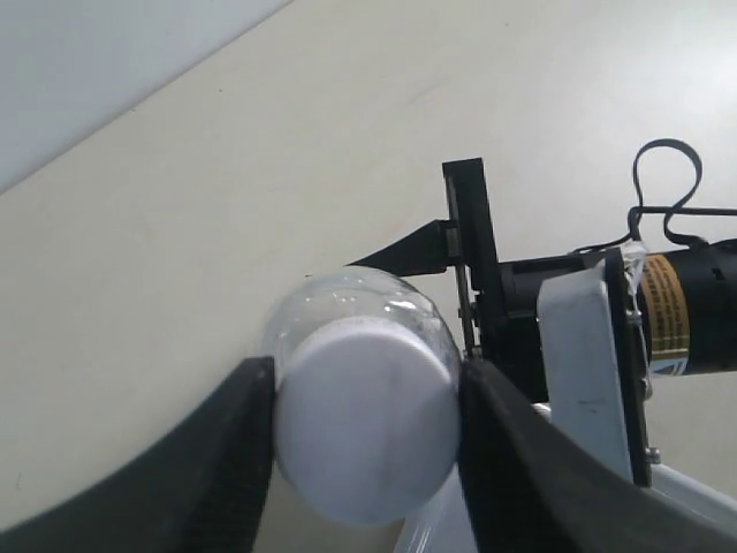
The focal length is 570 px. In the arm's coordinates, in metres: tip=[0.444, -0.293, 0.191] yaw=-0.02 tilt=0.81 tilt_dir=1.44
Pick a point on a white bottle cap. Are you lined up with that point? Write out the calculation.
White bottle cap: pixel (400, 448)
Where the gripper would land, going straight down: (322, 475)
Offset right in the picture ≈ -0.001 m
Offset up in the picture ≈ -0.013 m (as if seen from straight overhead; perspective puts the point's pixel above the landing spot)
Picture right, in the arm's axes = (cos(yaw), sin(yaw)) = (cos(-0.02), sin(-0.02)) = (1.000, -0.020)
Picture up, in the arm's axes = (-sin(yaw), cos(yaw)) = (0.020, 1.000)
Move = offset right · picture right + offset up · picture up = -0.001 · (1.000, -0.020) + (-0.013) · (0.020, 1.000) = (-0.001, -0.013) m
New position = tip + move = (0.444, -0.293) + (-0.001, -0.013) = (0.443, -0.306) m
Length of the move = √((-0.001)² + (-0.013)²) = 0.013 m
Lined up (within 0.02 m)? 0.013 < 0.02, so yes
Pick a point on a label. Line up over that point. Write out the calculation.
Label: pixel (669, 328)
Where the gripper would land, going straight down: (322, 475)
Offset right in the picture ≈ 0.134 m
Offset up in the picture ≈ 0.050 m
Picture right, in the arm's axes = (cos(yaw), sin(yaw)) = (cos(-0.02), sin(-0.02)) = (1.000, -0.020)
Picture up, in the arm's axes = (-sin(yaw), cos(yaw)) = (0.020, 1.000)
Move = offset right · picture right + offset up · picture up = 0.134 · (1.000, -0.020) + 0.050 · (0.020, 1.000) = (0.135, 0.047) m
New position = tip + move = (0.444, -0.293) + (0.135, 0.047) = (0.579, -0.246) m
Length of the move = √(0.135² + 0.047²) = 0.143 m
Already lined up (within 0.02 m)? 0.143 ≥ 0.02, so no
